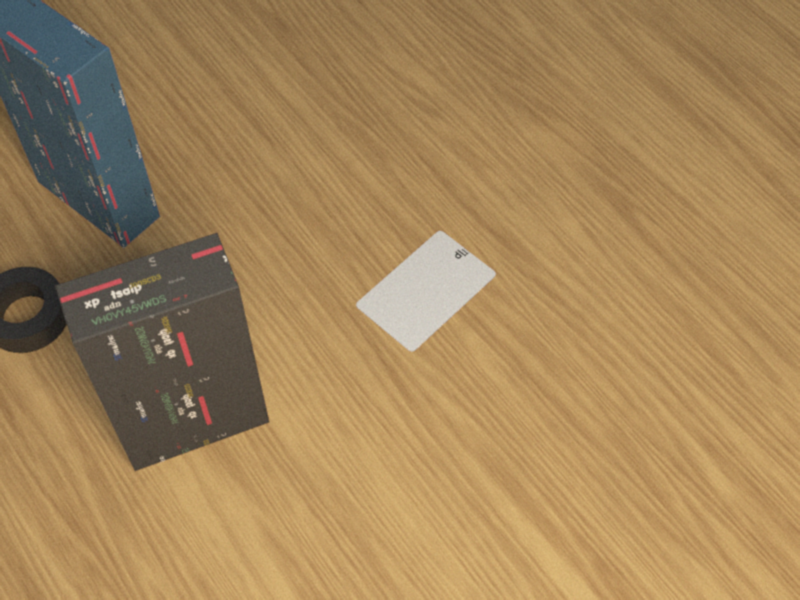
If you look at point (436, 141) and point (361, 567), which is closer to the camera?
point (361, 567)

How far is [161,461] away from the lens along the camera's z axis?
761 mm

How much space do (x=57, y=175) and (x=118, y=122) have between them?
3.82 inches

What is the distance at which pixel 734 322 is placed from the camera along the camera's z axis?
0.81 m

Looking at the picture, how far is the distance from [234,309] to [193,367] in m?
0.05

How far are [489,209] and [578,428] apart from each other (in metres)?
0.18

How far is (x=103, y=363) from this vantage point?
644mm

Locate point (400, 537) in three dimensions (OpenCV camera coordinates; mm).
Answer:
(0, 145, 735)

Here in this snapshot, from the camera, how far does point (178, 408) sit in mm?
715

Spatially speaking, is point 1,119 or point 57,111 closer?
point 57,111

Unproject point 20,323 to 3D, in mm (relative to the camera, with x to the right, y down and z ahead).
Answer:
(-250, 15, 794)

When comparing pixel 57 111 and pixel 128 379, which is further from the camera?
pixel 57 111

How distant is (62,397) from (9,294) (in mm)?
86

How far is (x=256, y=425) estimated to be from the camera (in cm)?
77.1

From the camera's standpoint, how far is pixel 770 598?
28.10 inches

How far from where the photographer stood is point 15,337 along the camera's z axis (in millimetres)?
788

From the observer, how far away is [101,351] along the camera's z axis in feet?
2.08

